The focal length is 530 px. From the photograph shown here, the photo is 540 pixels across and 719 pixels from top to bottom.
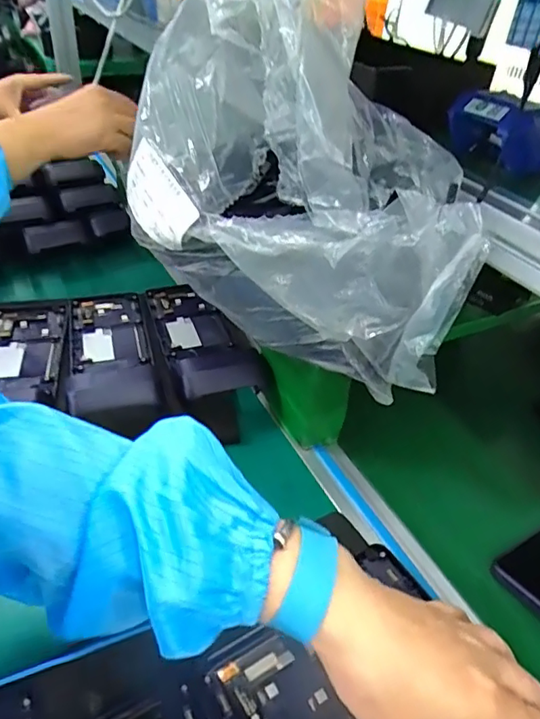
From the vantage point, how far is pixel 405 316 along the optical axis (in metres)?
0.350

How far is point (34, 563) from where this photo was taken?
0.253 m

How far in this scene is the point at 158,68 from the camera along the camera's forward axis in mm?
411

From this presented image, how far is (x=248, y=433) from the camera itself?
1.641 ft

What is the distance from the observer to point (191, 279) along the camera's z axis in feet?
1.374

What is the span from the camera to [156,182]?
1.244 feet

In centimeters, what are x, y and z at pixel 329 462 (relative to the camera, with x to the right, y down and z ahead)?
(5.4, 9.2, 48.3)

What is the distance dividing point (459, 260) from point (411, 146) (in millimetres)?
167

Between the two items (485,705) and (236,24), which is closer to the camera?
(485,705)

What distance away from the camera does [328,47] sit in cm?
35.4

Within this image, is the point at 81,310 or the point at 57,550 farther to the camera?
the point at 81,310

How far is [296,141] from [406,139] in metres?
0.135

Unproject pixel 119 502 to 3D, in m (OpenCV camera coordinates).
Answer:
(-0.068, 0.065, 0.243)

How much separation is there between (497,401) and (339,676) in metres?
0.684

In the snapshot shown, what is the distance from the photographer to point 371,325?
1.194 ft

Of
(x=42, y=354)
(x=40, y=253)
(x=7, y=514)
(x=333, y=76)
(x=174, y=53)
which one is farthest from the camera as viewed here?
(x=40, y=253)

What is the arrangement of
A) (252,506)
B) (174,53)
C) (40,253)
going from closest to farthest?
(252,506), (174,53), (40,253)

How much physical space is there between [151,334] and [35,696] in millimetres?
350

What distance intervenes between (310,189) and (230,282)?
0.088 m

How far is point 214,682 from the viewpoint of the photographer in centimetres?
32.2

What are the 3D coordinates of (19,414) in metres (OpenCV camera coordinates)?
(-0.123, 0.027, 0.261)

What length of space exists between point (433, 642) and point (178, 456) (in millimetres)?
151

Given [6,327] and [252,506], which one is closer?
[252,506]
